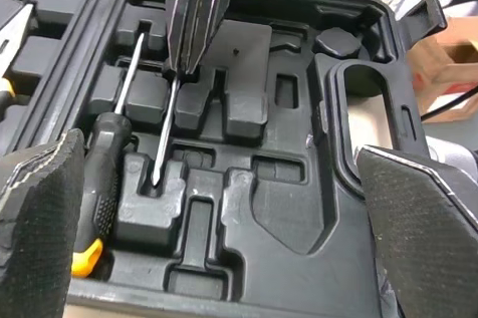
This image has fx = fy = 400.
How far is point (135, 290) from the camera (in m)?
0.16
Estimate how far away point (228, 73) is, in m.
0.24
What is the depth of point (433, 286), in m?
0.07
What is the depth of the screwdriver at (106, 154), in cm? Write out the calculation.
True size ~ 1.6 cm
Opposite edges: (89, 151), (120, 157)
Apparent size = sqrt((120 - 89)**2 + (157 - 151)**2) = 32 px
Depth = focal length * true size / apparent size = 400 * 1.6 / 32 = 20.0 cm
